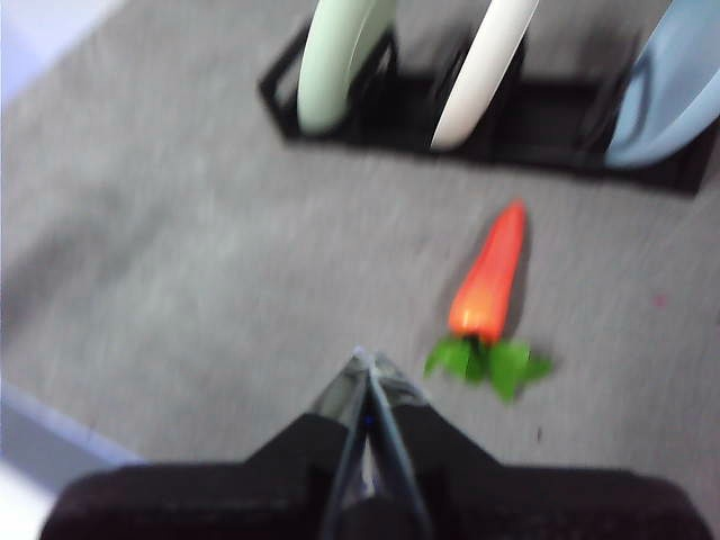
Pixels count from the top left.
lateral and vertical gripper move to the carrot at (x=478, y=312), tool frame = 7.7cm to the right and 8.4cm down.
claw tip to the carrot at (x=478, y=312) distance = 23.3cm.
